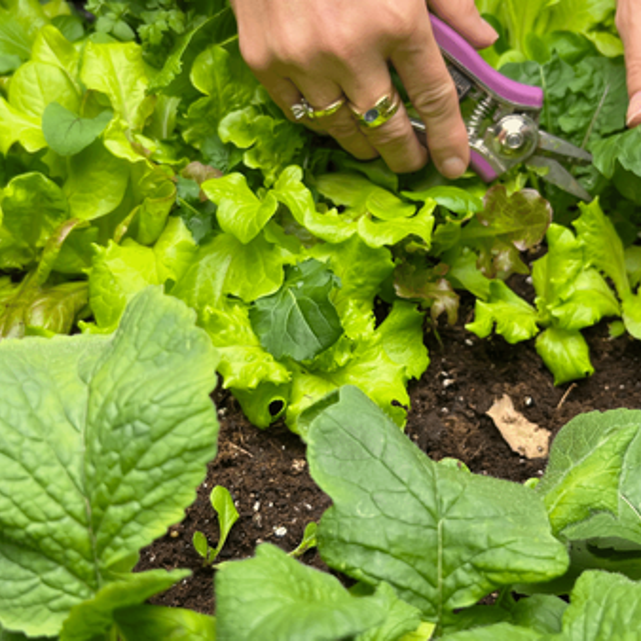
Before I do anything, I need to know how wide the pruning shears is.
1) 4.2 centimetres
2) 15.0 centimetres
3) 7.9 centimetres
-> 1
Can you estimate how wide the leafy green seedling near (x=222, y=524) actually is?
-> 1.4 centimetres
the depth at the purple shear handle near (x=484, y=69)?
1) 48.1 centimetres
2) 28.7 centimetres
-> 1
